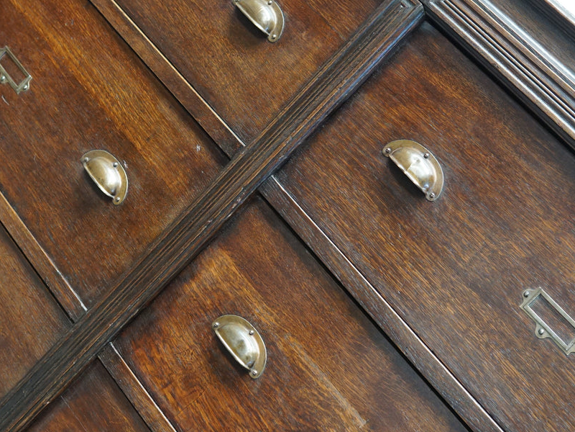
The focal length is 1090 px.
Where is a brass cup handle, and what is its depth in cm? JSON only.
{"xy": [241, 343], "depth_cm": 111.0}
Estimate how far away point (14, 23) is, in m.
1.312
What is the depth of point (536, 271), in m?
1.036
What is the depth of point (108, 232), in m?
1.204
